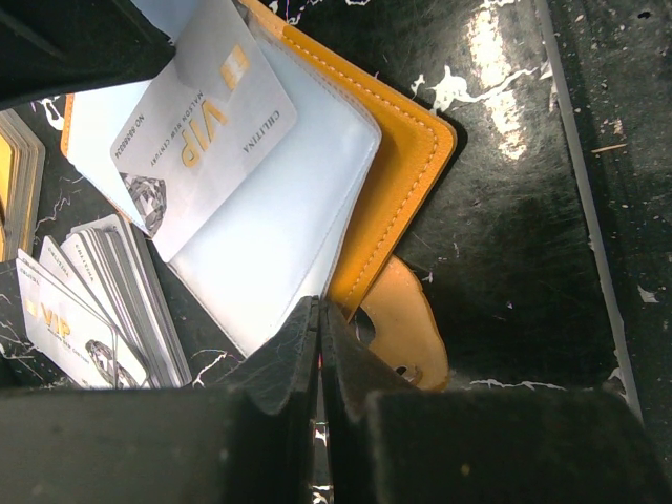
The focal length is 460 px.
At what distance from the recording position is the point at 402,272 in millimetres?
132

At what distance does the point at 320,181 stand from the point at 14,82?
83 millimetres

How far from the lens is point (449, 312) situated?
0.131 meters

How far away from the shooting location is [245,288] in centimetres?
15.8

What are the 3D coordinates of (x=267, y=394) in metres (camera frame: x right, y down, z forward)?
(-0.011, 0.023, 0.073)

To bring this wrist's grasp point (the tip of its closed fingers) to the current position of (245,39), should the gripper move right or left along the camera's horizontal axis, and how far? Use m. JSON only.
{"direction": "left", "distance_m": 0.020}

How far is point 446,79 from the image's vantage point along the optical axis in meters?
0.114

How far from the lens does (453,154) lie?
0.118m

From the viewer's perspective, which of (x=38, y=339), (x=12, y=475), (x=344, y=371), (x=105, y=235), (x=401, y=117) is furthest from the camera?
(x=38, y=339)

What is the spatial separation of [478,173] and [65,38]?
0.373 feet

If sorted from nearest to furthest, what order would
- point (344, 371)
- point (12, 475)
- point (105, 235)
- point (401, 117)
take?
point (12, 475) < point (344, 371) < point (401, 117) < point (105, 235)

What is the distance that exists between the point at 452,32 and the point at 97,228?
17.6 cm

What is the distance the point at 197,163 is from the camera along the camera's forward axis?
0.151 metres

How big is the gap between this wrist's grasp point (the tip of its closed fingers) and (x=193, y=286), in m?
0.053

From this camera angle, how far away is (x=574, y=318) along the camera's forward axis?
11.3 centimetres

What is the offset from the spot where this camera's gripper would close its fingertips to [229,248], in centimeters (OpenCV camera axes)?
(-3.1, -2.0, 0.6)

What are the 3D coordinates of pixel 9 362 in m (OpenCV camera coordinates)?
(-0.256, 0.087, 0.346)

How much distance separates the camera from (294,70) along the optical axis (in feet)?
0.411

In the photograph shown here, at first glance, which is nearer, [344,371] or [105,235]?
[344,371]

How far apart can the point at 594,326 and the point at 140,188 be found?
155mm

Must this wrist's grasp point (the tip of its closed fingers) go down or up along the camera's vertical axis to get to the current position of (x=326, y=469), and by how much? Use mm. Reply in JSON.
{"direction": "down", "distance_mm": 66}

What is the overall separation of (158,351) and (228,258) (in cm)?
8.1

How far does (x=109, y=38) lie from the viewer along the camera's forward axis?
12.7cm

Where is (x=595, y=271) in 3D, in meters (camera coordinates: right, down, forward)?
(0.062, 0.005, 0.108)

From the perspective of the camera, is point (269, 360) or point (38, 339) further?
point (38, 339)

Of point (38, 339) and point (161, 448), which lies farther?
point (38, 339)

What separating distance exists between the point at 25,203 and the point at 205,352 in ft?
0.459
